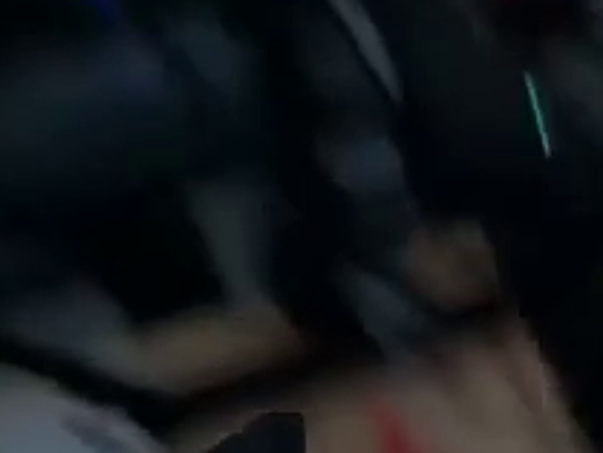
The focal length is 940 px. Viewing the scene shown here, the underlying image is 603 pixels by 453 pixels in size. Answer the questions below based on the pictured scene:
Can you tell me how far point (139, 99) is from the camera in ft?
3.530

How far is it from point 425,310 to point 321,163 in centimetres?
19.5

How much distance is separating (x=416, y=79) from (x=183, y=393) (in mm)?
475

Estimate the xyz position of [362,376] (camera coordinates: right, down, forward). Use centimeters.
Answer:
(5.2, 12.5, 77.4)

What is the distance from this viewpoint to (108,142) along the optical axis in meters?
1.037

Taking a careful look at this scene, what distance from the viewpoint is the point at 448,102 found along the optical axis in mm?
383

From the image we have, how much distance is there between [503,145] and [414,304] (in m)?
0.445

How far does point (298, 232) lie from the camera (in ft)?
2.274

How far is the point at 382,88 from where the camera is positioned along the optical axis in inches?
15.84

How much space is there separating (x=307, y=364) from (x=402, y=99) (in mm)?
426

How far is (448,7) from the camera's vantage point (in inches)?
16.39

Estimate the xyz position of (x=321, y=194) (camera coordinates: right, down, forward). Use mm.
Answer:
(16, -22, 673)

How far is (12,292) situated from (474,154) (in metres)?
0.728

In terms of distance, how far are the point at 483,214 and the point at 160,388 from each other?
0.524 metres

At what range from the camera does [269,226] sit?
0.713 meters

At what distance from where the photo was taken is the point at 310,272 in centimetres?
70.5

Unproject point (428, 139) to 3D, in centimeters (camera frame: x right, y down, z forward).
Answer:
(5.1, -3.4, 37.5)

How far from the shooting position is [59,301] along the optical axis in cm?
101.6
